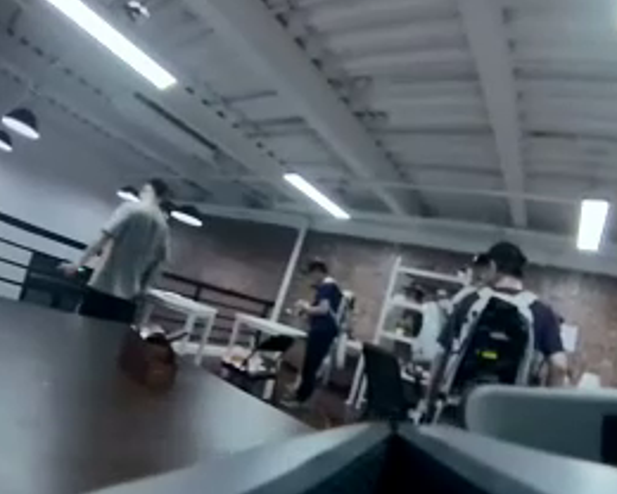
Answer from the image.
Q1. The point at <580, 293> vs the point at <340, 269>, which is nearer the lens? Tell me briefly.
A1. The point at <580, 293>.

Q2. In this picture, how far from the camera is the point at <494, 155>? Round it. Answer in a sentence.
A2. The depth is 3.0m.

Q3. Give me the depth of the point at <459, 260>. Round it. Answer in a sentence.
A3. That's 4.1m.

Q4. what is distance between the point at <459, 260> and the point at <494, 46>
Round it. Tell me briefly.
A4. 2.9m or so.

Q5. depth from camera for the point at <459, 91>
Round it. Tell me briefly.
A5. 2.4m.

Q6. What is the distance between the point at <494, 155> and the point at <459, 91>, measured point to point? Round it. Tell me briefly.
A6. Around 0.9m.

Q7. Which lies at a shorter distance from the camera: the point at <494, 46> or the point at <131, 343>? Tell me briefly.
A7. Going with the point at <131, 343>.

